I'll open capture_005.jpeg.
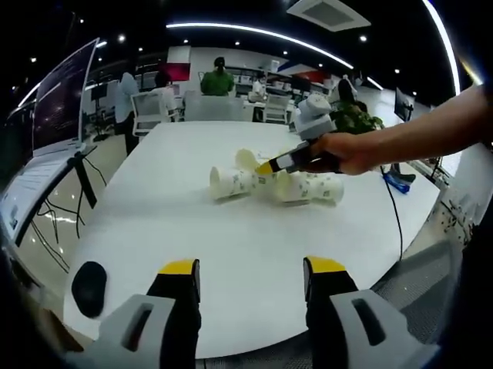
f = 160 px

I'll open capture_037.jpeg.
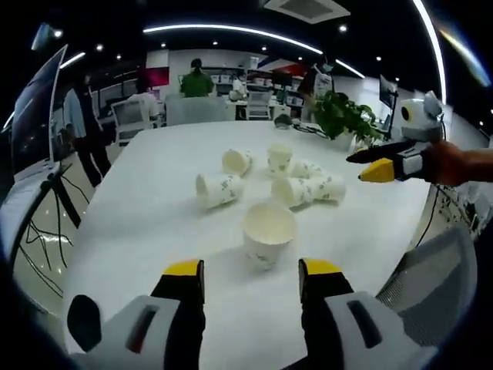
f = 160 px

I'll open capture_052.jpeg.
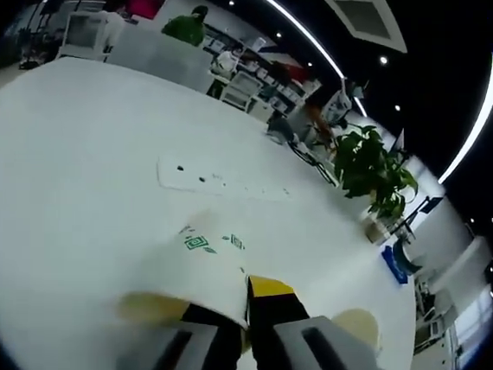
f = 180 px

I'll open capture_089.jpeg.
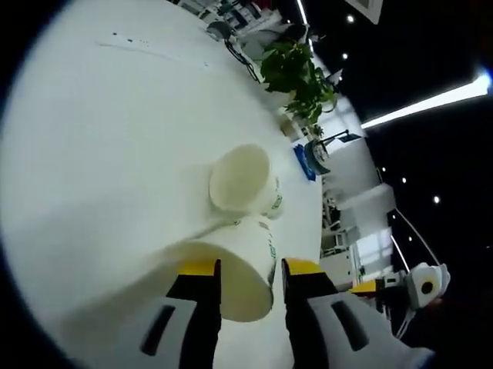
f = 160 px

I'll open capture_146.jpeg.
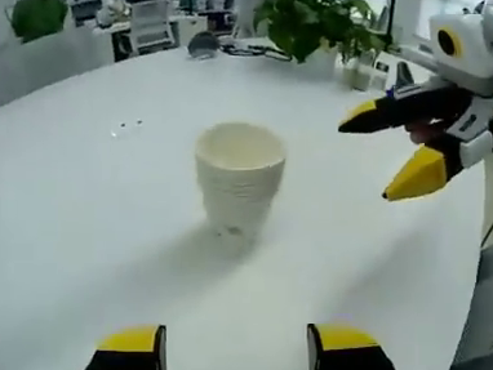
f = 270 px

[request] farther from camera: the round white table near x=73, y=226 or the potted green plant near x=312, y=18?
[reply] The potted green plant is further away.
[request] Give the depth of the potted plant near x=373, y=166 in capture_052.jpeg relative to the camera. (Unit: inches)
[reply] Somewhere near 18 in.
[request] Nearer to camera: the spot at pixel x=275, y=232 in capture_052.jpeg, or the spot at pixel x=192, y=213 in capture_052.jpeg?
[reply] The spot at pixel x=192, y=213 in capture_052.jpeg is nearer.
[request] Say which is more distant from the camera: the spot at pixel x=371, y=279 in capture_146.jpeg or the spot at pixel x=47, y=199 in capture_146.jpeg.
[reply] I think the spot at pixel x=47, y=199 in capture_146.jpeg.
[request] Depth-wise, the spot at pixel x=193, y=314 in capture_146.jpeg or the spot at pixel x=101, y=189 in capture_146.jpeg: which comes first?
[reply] I'd say the spot at pixel x=193, y=314 in capture_146.jpeg.
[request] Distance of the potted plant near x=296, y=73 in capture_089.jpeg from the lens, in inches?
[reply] That's 17 in.
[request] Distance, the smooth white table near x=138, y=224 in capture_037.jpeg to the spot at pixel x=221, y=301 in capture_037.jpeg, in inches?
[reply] Estimated: 9 in.
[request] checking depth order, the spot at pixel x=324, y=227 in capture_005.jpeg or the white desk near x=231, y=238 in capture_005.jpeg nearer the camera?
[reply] The white desk near x=231, y=238 in capture_005.jpeg.
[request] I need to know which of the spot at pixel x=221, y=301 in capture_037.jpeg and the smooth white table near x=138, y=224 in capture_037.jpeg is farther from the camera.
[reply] The smooth white table near x=138, y=224 in capture_037.jpeg is further away.
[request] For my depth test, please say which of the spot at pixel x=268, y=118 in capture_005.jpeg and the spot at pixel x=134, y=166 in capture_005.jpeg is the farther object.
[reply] the spot at pixel x=268, y=118 in capture_005.jpeg
